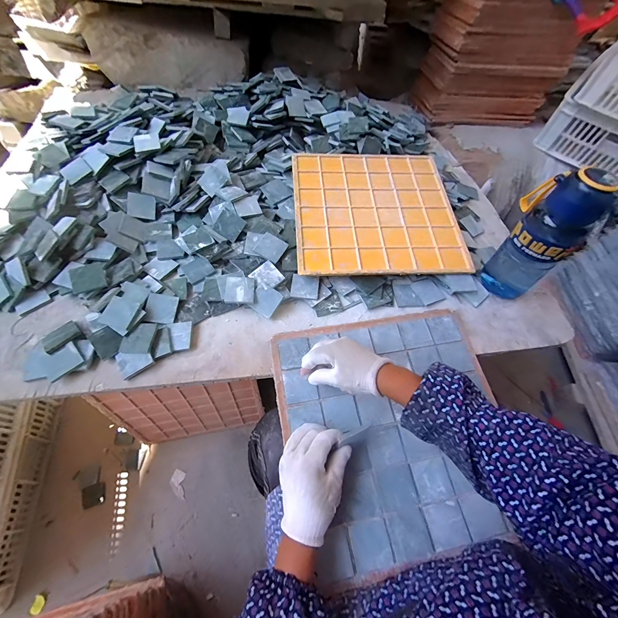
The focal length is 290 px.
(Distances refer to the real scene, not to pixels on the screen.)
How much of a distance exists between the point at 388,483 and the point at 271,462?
171mm

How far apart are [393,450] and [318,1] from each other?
3.613ft

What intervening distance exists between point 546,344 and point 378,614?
482mm

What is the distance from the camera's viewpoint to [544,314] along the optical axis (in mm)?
548

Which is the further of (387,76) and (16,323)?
(387,76)

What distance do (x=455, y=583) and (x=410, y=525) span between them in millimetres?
126

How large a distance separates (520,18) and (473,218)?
636 mm

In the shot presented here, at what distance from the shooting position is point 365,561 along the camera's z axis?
36.0 cm

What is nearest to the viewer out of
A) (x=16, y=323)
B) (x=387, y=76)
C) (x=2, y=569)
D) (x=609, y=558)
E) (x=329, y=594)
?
(x=609, y=558)

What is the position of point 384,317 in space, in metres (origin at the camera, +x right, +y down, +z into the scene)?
(0.134, 0.016, 0.520)

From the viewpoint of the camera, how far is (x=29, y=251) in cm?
49.8

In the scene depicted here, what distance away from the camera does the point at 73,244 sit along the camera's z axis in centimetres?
52.0

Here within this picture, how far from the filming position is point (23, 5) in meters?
0.866

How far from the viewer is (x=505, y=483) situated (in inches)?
11.76

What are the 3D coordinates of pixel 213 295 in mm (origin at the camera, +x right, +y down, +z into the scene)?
(-168, -24, 514)

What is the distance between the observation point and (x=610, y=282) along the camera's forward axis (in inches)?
35.80

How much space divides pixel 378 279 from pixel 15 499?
37.09 inches

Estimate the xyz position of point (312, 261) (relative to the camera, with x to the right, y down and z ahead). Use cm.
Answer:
(0.6, -8.6, 53.0)

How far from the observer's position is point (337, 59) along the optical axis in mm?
985

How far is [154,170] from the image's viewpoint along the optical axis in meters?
0.580

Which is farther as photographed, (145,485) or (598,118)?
(598,118)

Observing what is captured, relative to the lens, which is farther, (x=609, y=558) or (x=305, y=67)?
(x=305, y=67)

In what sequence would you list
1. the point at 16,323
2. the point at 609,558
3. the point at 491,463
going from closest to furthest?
the point at 609,558, the point at 491,463, the point at 16,323
